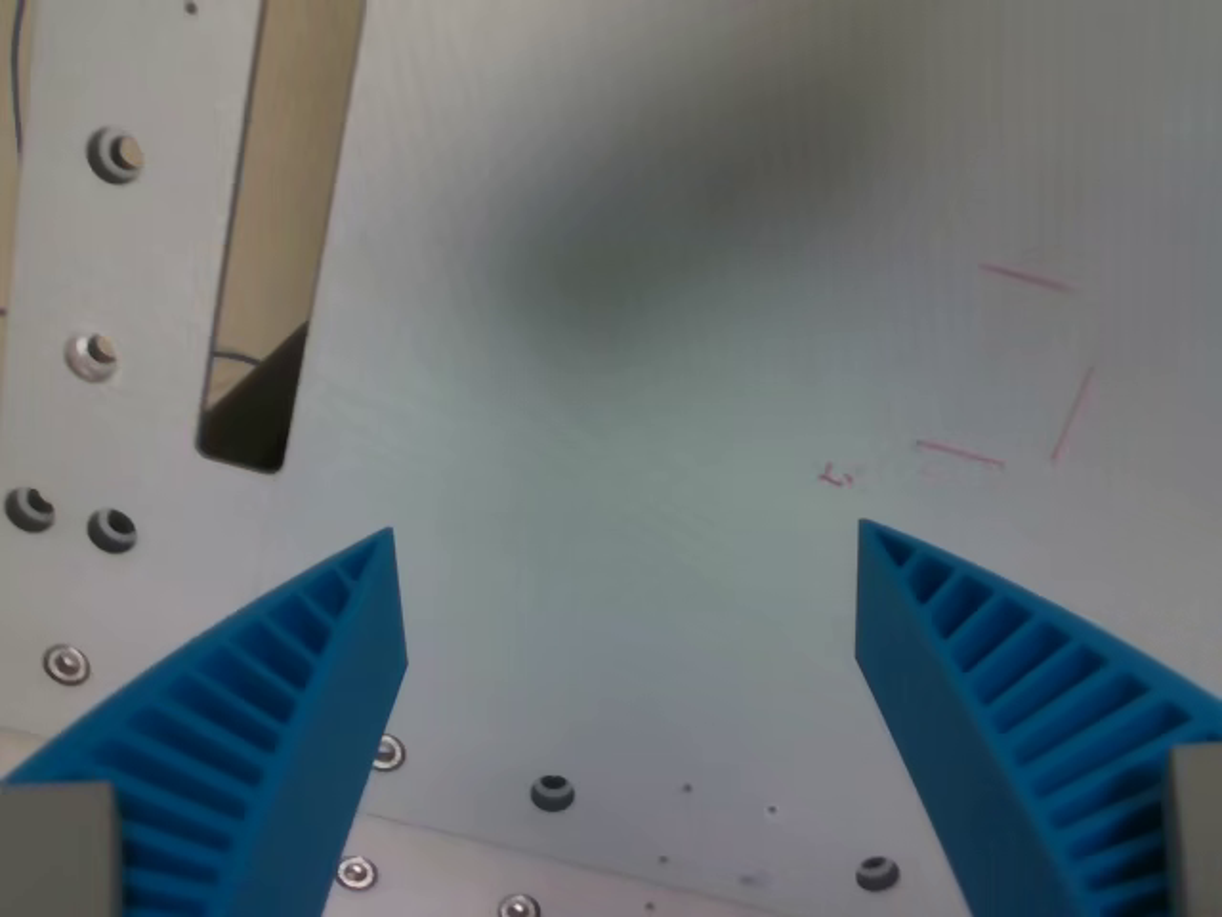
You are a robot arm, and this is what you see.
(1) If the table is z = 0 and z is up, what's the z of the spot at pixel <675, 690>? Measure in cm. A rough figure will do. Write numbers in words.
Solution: zero centimetres
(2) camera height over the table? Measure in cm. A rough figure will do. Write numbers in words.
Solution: forty centimetres
